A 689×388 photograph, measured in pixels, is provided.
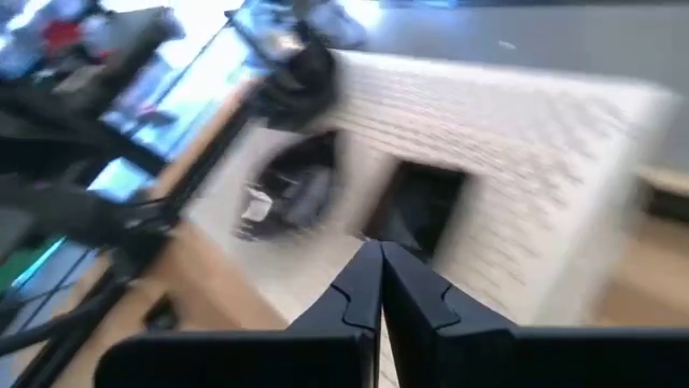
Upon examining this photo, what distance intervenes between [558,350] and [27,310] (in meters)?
3.622

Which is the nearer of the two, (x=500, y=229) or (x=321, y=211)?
(x=500, y=229)

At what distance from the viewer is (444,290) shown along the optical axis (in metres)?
0.072

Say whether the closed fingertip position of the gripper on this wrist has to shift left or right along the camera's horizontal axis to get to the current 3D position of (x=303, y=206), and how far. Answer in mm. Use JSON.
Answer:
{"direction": "left", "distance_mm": 44}

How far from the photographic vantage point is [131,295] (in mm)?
597

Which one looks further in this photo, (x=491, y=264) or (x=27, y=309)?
(x=27, y=309)

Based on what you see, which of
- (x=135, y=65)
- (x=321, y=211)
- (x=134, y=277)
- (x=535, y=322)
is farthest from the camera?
(x=135, y=65)

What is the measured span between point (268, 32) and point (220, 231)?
83.48 inches

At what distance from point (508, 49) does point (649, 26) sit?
495 mm

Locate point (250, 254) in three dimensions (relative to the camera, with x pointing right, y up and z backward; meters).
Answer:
(-0.081, -0.049, -0.280)

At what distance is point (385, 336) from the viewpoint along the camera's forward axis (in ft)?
0.634

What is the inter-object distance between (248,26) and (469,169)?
2.722m

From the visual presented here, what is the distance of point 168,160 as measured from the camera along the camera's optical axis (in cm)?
104.1

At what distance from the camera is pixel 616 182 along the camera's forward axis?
0.174m

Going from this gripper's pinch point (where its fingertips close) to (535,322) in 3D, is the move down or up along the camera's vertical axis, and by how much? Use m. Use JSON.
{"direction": "down", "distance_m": 0.042}

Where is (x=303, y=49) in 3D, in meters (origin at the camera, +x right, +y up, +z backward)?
(-0.045, 0.134, -0.322)

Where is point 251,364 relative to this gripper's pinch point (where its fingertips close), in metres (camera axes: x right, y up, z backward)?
(-0.021, 0.001, 0.074)

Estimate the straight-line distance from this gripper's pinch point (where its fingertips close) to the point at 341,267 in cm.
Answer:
12.6

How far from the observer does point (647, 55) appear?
4.102 feet

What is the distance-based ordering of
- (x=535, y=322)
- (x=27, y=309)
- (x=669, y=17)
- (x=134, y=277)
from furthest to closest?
(x=27, y=309)
(x=669, y=17)
(x=134, y=277)
(x=535, y=322)

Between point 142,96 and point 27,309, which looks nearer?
point 27,309

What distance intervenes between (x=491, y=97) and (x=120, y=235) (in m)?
0.616

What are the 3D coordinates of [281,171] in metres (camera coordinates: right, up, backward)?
(-0.054, 0.017, -0.270)

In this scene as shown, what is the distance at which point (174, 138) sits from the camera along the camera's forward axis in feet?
9.317

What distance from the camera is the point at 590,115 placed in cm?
19.7

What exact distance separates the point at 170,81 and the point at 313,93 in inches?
140.38

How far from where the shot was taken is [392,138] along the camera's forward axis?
26.5 cm
